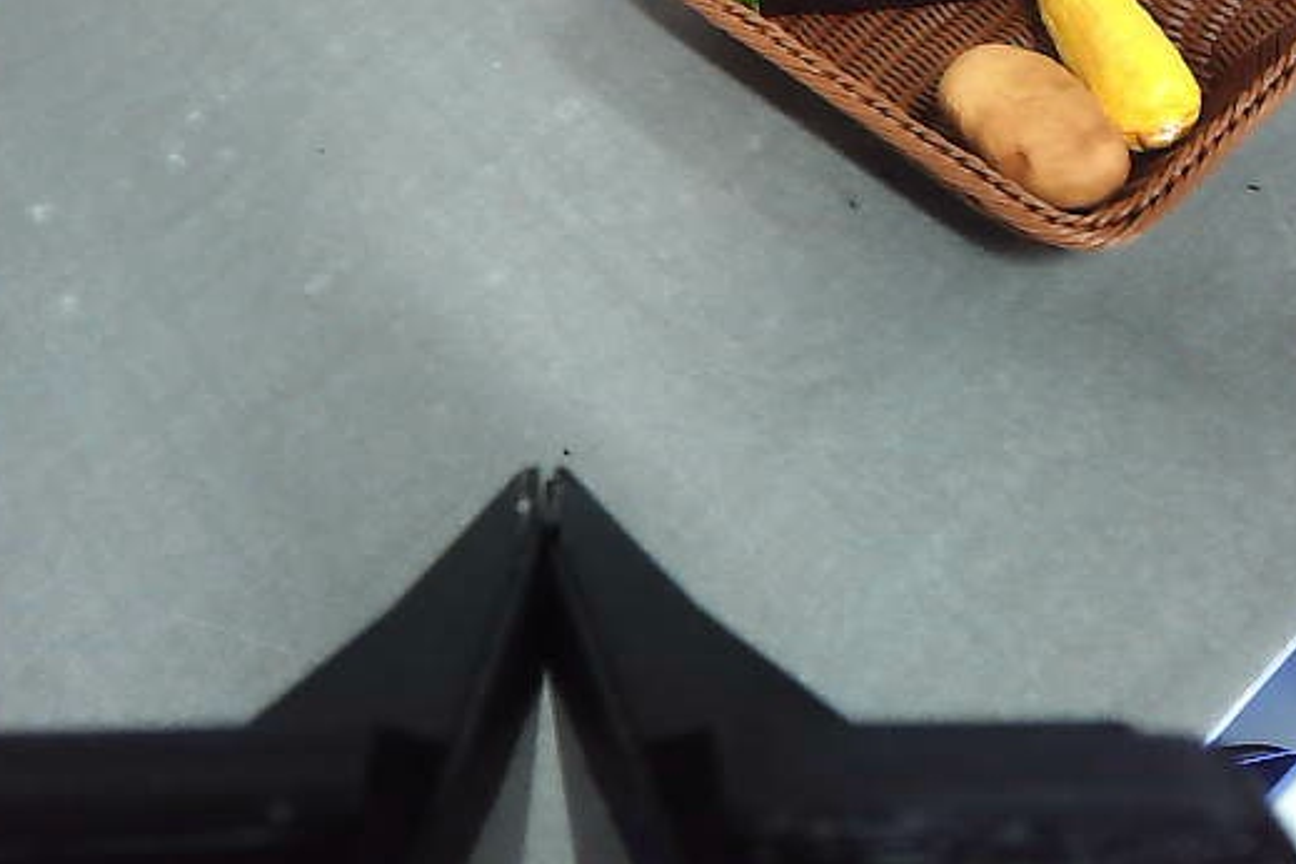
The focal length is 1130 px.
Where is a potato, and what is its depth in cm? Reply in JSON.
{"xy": [1015, 101], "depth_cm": 50.4}
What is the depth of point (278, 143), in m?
0.655
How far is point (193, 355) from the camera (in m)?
0.588
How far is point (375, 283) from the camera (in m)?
0.592
